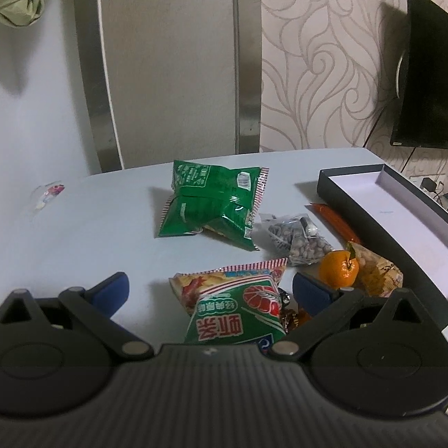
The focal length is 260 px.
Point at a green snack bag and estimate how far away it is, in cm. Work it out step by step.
Pixel: (219, 200)
Endpoints: (171, 196), (257, 209)
Span in the image = sqrt((257 - 171)**2 + (209 - 196)**2) = 87 px
Real span ~ 10.8 cm
Distance from the camera = focal length * real span / span in the image = 260 * 10.8 / 87 = 32.3 cm
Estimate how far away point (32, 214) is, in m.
0.387
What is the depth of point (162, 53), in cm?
44.4
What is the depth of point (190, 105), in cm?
52.4
